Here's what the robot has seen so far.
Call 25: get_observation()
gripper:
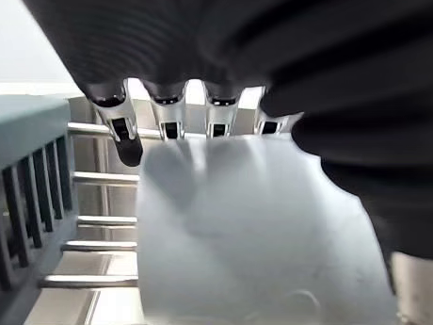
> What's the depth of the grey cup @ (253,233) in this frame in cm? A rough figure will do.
10
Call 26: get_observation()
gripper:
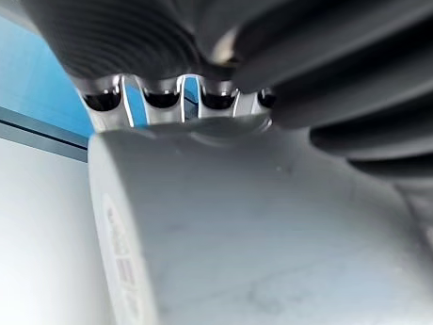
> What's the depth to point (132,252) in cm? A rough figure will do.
7
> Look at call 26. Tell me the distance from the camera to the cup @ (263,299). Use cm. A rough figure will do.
7
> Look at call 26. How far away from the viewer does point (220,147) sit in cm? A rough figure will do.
8
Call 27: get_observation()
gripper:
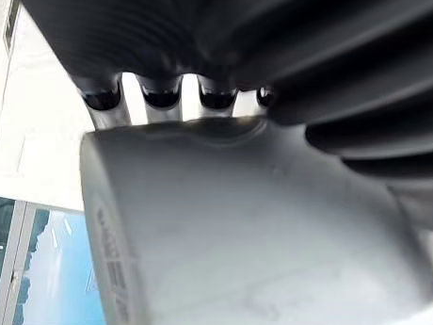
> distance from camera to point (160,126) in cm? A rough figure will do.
8
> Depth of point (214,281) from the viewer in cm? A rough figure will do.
6
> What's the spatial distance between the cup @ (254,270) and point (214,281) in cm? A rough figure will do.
1
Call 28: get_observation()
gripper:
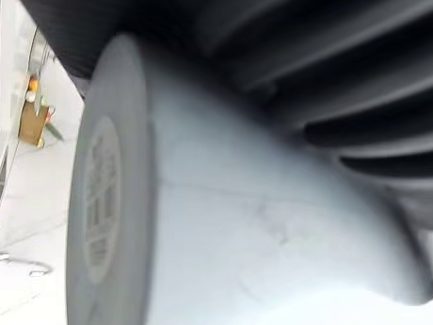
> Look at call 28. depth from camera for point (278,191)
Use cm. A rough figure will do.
7
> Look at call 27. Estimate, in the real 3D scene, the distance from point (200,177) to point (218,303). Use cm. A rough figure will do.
3
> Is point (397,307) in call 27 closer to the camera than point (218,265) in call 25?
yes
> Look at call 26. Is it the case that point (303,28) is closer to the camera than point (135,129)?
yes
